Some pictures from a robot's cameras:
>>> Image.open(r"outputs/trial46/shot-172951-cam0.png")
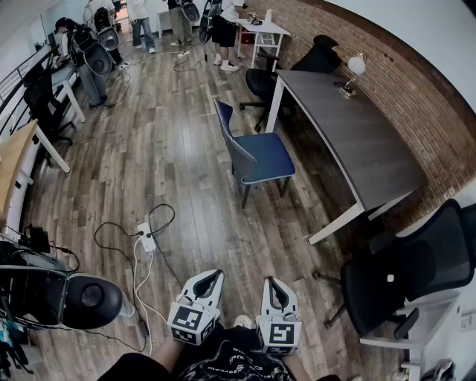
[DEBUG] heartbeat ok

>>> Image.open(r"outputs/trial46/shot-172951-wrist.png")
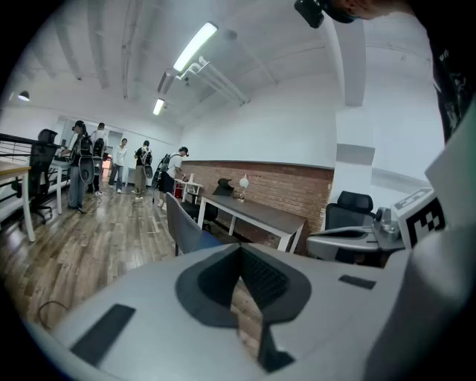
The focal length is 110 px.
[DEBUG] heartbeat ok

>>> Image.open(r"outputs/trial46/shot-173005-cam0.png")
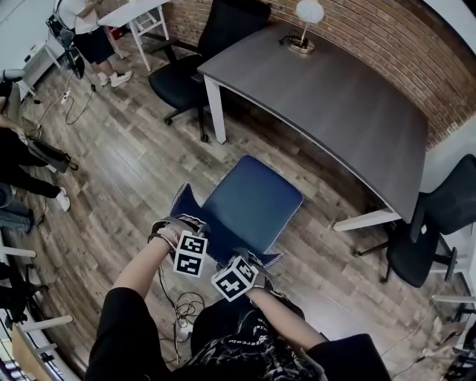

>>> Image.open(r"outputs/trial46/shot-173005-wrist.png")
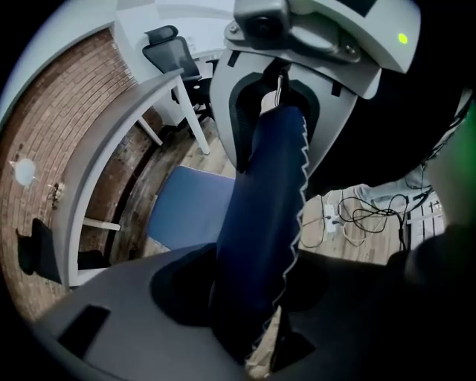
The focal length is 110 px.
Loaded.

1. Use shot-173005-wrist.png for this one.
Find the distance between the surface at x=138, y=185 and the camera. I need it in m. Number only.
0.99
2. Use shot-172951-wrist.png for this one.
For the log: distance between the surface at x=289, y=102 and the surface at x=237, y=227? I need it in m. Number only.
2.33
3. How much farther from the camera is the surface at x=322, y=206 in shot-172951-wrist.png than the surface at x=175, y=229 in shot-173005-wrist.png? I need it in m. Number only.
0.73
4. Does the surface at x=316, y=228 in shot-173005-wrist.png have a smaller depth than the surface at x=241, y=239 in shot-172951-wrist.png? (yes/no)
Yes.
